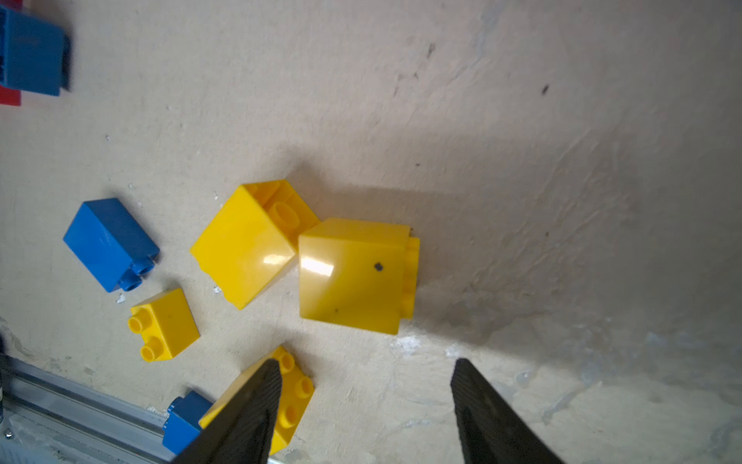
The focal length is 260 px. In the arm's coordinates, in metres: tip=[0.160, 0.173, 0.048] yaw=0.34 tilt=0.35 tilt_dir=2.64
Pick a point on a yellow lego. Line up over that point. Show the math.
Yellow lego: pixel (245, 245)
Where the gripper would land: (382, 320)
Error right in the image: about -0.047 m
Error up in the image: about 0.042 m
Image right, in the arm's axes = (cos(yaw), sin(yaw)) = (cos(0.34), sin(0.34)) = (0.943, 0.333)
Image up, in the arm's axes = (-sin(yaw), cos(yaw)) = (-0.333, 0.943)
Move = error right * image right + error up * image up = -0.047 * (0.943, 0.333) + 0.042 * (-0.333, 0.943) = (-0.058, 0.024) m
Target = tip + move = (0.160, 0.173) + (-0.058, 0.024) = (0.102, 0.197) m
Distance to move = sqrt((-0.058)^2 + 0.024^2) = 0.063 m
Lined up before moving (within 0.02 m)? 0.063 >= 0.02, so no
